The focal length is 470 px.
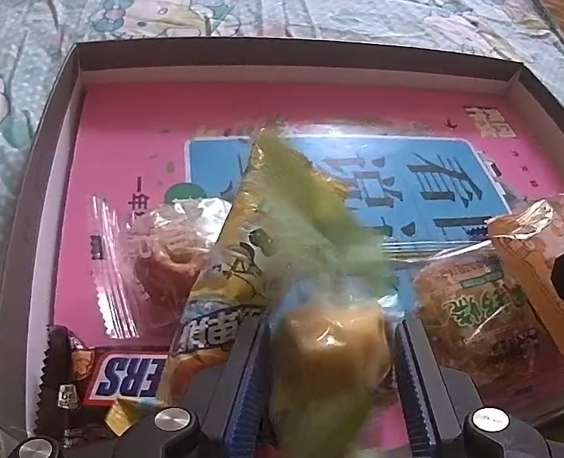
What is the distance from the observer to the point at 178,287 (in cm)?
14.6

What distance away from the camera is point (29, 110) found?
22.9cm

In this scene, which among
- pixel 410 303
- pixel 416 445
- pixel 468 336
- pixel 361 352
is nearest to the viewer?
pixel 416 445

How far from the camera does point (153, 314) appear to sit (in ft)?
0.486

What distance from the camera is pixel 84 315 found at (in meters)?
0.162

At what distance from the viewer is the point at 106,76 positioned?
0.240m

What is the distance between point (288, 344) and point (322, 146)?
145mm

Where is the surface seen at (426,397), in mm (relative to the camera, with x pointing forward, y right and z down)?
(87, 28, 34)

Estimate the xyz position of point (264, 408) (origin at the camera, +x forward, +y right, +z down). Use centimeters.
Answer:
(11.2, -0.5, 4.5)

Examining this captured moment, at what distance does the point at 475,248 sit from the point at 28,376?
0.562 ft

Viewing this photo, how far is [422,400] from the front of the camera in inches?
3.38

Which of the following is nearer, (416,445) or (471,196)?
(416,445)

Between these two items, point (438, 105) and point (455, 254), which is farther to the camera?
point (438, 105)

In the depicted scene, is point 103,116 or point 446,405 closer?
point 446,405

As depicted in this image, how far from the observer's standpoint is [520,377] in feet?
0.491

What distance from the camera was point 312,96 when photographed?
266 mm

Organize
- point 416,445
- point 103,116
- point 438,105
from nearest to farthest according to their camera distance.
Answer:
point 416,445
point 103,116
point 438,105

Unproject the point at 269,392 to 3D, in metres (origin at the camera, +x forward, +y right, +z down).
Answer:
(0.115, -0.004, 0.042)

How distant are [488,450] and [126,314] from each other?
117 millimetres

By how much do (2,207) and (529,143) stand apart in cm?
31.0

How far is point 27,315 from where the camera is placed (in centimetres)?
14.4

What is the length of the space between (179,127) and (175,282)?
113 mm

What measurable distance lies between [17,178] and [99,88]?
0.072 metres
